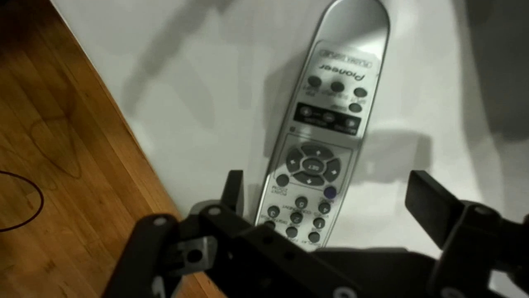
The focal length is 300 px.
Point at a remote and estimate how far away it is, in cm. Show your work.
Position in the image: (322, 124)
Edge pixels: (288, 108), (364, 132)
Apparent size = sqrt((364 - 288)^2 + (132 - 108)^2) = 80 px
Real size ≈ 4.7 cm
Distance = focal length * real size / apparent size = 300 * 4.7 / 80 = 17.6 cm
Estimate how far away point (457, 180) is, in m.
0.186
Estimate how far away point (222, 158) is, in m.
0.204
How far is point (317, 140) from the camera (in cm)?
18.2
